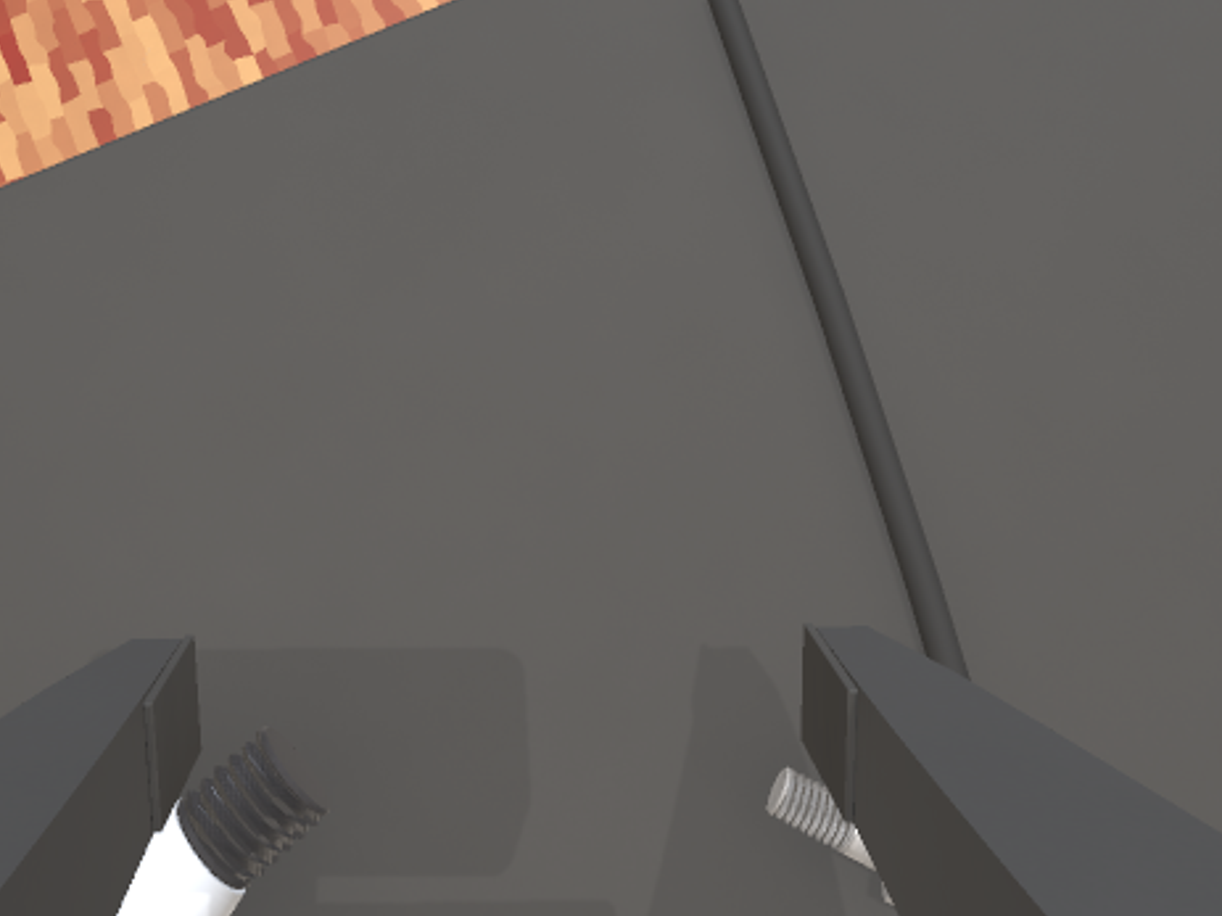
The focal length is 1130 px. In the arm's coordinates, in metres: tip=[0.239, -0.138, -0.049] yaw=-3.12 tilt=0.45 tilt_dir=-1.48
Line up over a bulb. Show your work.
Bulb: pixel (217, 851)
Going straight down, the gripper lands at: (506, 681)
Offset right in the image ≈ -0.042 m
Offset up in the image ≈ -0.023 m
Image right, in the arm's axes = (cos(yaw), sin(yaw)) = (cos(-3.12), sin(-3.12)) = (-1.000, -0.022)
Image up, in the arm's axes = (-sin(yaw), cos(yaw)) = (0.022, -1.000)
Move = offset right × image right + offset up × image up = -0.042 × (-1.000, -0.022) + (-0.023) × (0.022, -1.000) = (0.041, 0.024) m
Goal = tip + move = (0.239, -0.138) + (0.041, 0.024) = (0.280, -0.114) m
Length of the move = √(0.041² + 0.024²) = 0.048 m
Lined up to begin with (within 0.02 m)? 0.048 ≥ 0.02, so no
